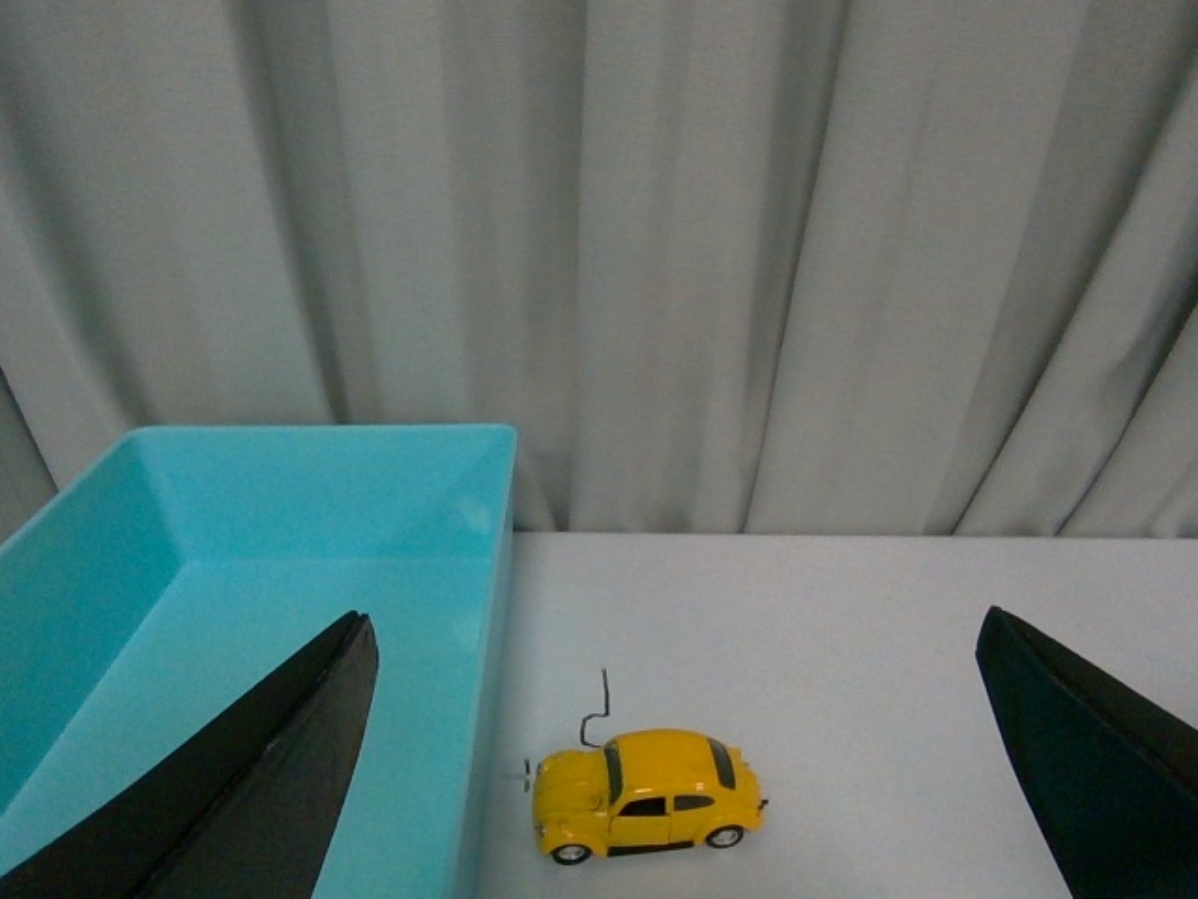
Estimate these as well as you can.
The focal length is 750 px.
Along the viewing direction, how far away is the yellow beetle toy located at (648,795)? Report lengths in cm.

I'd say 32.3 centimeters.

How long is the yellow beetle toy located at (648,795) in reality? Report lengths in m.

About 0.106 meters, I think.

